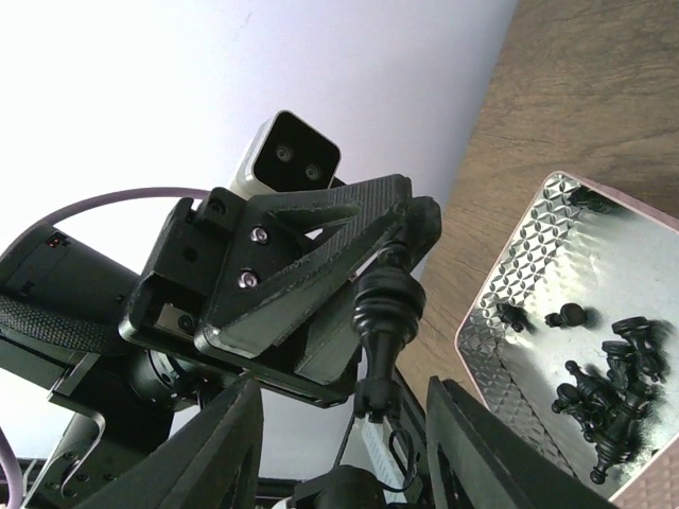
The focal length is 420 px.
- Which of point x=575, y=207 and point x=36, y=81 is at the front, depth-wise?
- Point x=575, y=207
- Find the distance between point x=626, y=356 and the camera.
- 25.4 cm
- How far from the camera would you say point x=435, y=351 is?
- 48.8 cm
- At what distance from the camera does point x=37, y=276 appear?
- 18.6 cm
- Depth estimate for point x=79, y=17, please.
- 45.6 cm
- Please tell me the depth of point x=309, y=380 as seen from the camera.
- 16.5 cm
- Measure the straight-line distance from point x=575, y=207 to point x=37, y=276.
- 34.9 cm
